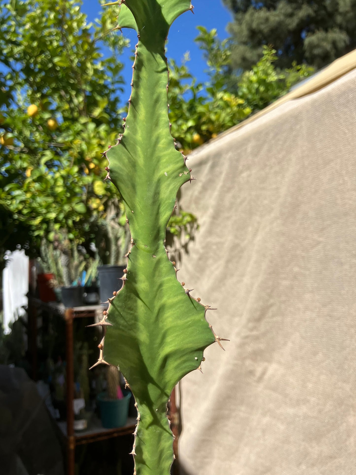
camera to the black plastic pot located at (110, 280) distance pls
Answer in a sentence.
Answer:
It's 2.15 meters away.
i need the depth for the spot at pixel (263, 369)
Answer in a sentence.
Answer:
It's about 1.70 meters away.
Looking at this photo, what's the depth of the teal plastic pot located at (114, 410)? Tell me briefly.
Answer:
Looks like 2.23 meters.
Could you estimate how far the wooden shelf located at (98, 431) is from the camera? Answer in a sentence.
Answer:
I'd estimate 2.20 meters.
